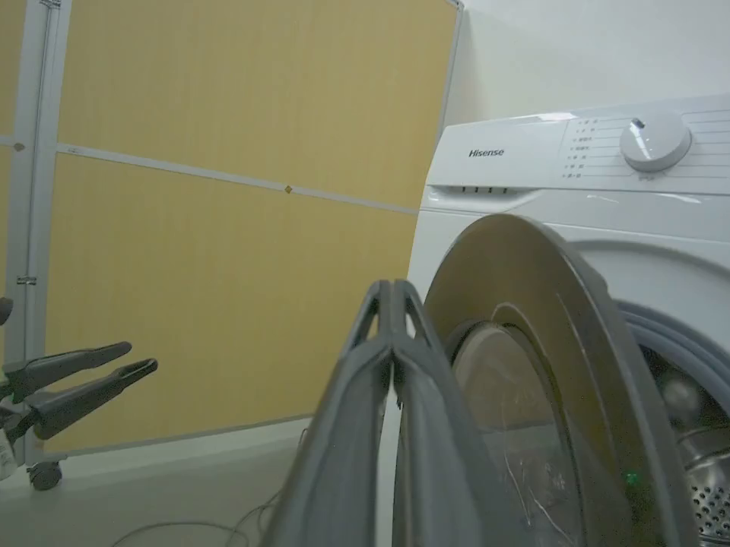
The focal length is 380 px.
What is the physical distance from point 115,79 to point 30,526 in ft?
3.146

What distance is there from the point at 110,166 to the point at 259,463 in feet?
2.832

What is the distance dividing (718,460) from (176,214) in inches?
40.23

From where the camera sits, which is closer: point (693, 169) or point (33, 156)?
point (693, 169)

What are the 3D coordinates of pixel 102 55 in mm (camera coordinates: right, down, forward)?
(-538, -446, 766)

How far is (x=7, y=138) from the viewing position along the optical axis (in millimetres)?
712

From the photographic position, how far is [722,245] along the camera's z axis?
0.913ft

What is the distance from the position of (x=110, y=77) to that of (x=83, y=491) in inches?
37.55

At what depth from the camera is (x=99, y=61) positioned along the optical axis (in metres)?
0.766

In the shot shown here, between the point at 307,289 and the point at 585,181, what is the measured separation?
2.837 ft

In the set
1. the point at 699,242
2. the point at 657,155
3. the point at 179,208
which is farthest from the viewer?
the point at 179,208

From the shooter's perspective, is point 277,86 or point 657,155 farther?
point 277,86

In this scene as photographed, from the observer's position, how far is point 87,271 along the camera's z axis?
835mm

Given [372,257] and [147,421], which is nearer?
[147,421]

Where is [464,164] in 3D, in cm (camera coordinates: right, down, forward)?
(14.0, -15.4, 52.0)

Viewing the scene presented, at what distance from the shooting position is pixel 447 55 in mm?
1140

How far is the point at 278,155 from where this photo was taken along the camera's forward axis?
3.310 ft

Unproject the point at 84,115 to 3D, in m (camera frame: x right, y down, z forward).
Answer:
(-0.573, -0.325, 0.772)

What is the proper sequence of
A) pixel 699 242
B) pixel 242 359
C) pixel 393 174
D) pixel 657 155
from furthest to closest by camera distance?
pixel 393 174 > pixel 242 359 > pixel 657 155 > pixel 699 242

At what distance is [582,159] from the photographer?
0.389m

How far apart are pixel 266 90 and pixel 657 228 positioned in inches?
36.29

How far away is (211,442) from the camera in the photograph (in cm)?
107.5

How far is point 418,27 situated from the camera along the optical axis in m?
1.087
